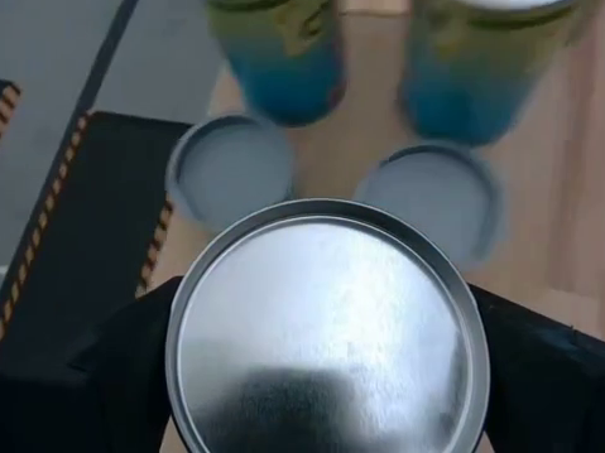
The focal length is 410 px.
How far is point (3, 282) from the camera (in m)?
1.390
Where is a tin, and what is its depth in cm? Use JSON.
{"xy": [326, 353], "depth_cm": 9.1}
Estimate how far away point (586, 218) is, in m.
0.334
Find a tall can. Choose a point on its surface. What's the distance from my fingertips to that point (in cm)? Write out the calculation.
Where the fingertips would meet: at (329, 301), depth ≈ 11.0 cm
Tall can: at (278, 34), depth ≈ 16.8 cm
Forward = object depth - fingertip depth = 16.8 - 11.0 = 5.8 cm
Right of the fingertips ≈ -1.5 cm
Down from the fingertips ≈ -10.0 cm
Distance = √(forward² + right² + down²) = √(5.8² + (-1.5)² + (-10.0)²) = 11.7 cm
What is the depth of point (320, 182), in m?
0.226
